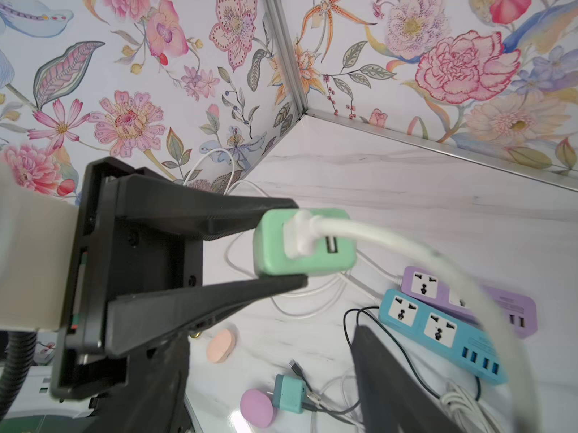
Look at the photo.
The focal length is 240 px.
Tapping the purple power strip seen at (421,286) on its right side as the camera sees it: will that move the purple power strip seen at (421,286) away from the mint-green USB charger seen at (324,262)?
no
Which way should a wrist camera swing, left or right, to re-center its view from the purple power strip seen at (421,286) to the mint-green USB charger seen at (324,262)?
left
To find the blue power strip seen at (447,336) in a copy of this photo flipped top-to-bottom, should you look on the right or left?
right
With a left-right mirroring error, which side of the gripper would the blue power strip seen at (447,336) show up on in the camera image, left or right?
left
